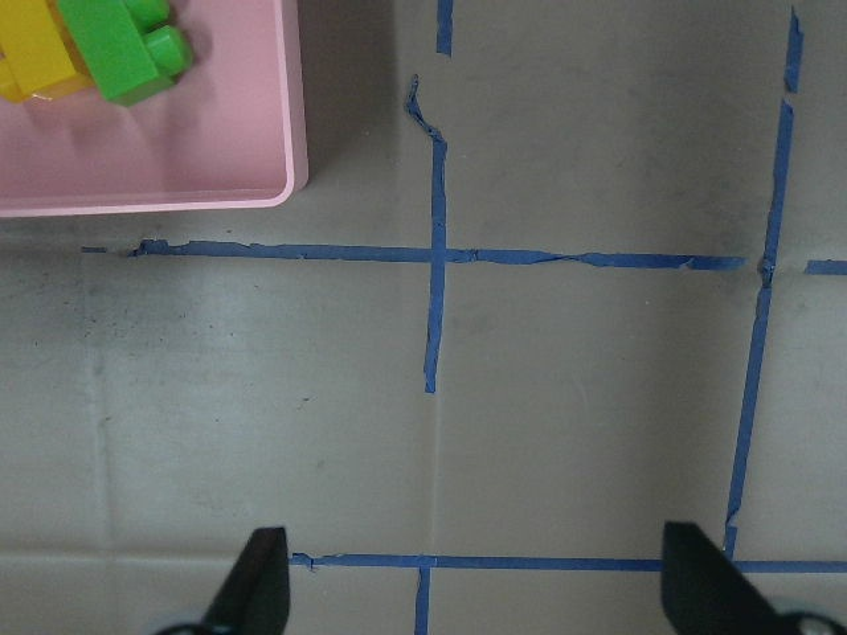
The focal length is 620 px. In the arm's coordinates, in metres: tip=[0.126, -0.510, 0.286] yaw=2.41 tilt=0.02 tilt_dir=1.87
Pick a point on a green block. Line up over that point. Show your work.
Green block: pixel (118, 46)
Spot straight below the gripper: (436, 348)
Gap right in the image ≈ -0.192 m
Gap up in the image ≈ 0.201 m
Image right, in the arm's axes = (cos(yaw), sin(yaw)) = (cos(2.41), sin(2.41)) = (-0.744, 0.668)
Image up, in the arm's axes = (-sin(yaw), cos(yaw)) = (-0.668, -0.744)
Move = gap right · image right + gap up · image up = -0.192 · (-0.744, 0.668) + 0.201 · (-0.668, -0.744) = (0.009, -0.278) m
Target = tip + move = (0.126, -0.510) + (0.009, -0.278) = (0.135, -0.788) m
Distance to move = √(0.009² + (-0.278)²) = 0.278 m
Lined up already (within 0.02 m)? 0.278 ≥ 0.02, so no
